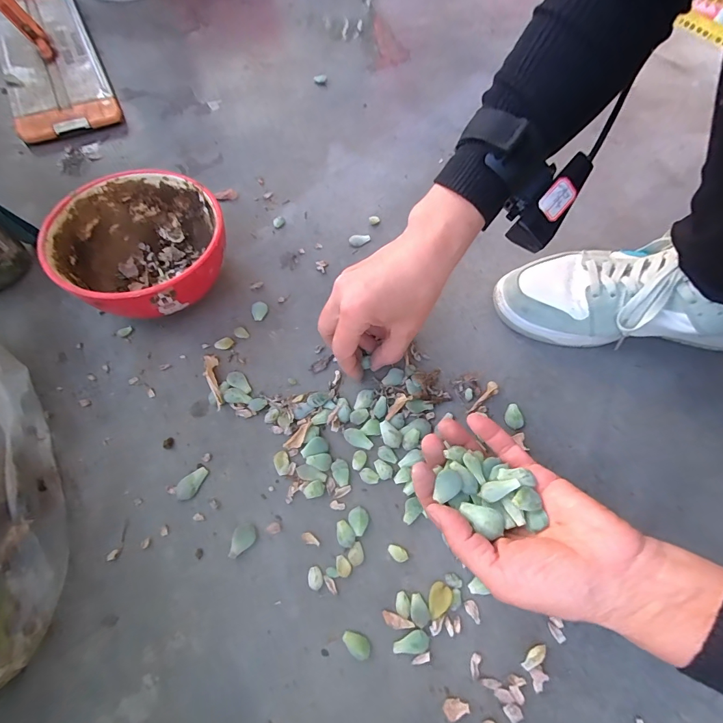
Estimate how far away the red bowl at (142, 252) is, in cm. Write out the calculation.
Endpoints: (36, 244), (225, 243)
True size ≈ 17.5 cm
Size in the image = √((225 - 36)² + (244 - 243)²) = 189 px
Focal length ≈ 390 px
Distance from the camera = focal length · true size / size in the image = 390 · 17.5 / 189 = 36.1 cm
